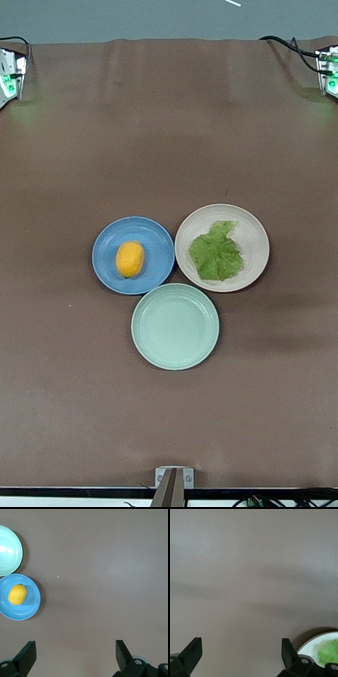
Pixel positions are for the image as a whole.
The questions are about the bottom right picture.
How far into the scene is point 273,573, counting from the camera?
33.7 cm
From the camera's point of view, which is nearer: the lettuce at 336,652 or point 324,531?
point 324,531
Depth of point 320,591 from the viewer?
35.1 cm
